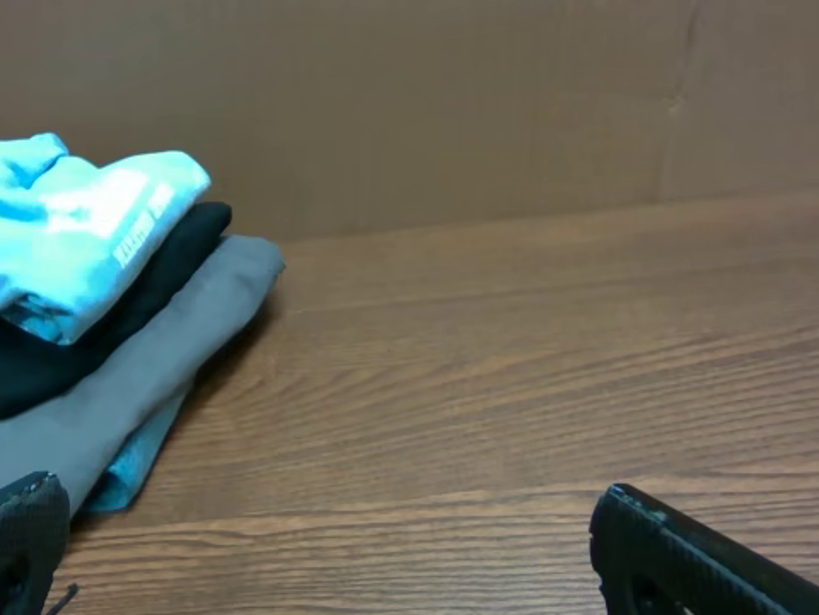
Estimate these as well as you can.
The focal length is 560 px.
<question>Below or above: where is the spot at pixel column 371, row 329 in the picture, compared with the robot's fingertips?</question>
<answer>above</answer>
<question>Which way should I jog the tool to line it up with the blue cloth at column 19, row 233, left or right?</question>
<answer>left</answer>
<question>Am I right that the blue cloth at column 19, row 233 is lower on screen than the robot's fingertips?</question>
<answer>no</answer>
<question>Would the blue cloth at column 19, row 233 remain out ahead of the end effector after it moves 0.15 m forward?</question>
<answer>yes</answer>
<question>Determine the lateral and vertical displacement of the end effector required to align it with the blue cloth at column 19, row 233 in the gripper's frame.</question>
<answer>0.185 m left, 0.030 m down</answer>
